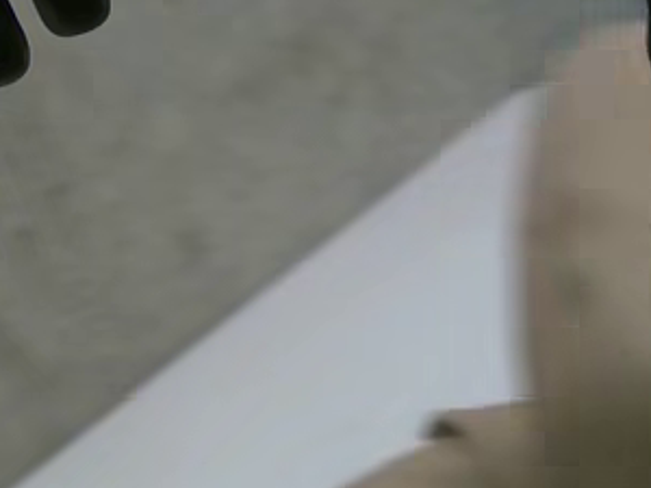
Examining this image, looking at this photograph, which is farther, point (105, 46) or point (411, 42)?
point (411, 42)

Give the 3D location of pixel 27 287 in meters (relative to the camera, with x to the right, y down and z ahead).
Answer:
(-0.223, 0.032, 0.632)

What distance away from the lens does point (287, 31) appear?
0.766 meters

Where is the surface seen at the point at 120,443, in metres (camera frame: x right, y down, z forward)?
(-0.146, 0.142, 0.605)

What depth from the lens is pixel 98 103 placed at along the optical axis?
0.663 metres

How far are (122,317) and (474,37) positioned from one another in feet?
1.580

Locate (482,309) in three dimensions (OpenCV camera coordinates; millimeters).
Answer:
(96, 40, 523)

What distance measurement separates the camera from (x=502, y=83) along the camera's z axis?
93.3 centimetres

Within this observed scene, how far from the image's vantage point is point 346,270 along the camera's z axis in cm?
69.7

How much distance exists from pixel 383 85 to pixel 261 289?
239 mm

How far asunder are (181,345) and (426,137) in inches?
13.15

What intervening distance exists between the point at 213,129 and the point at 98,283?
0.538 ft

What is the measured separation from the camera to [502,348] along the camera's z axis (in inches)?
18.72

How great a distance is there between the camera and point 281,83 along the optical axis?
762 mm

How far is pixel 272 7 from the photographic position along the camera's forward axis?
0.757 meters

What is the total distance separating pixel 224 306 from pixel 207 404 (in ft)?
0.485

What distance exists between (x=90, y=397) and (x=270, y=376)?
0.548 ft

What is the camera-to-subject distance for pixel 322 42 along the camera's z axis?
0.790 metres

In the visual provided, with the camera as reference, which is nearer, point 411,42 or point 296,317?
point 296,317

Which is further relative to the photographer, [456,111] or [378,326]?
[456,111]

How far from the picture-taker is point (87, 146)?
2.157 ft
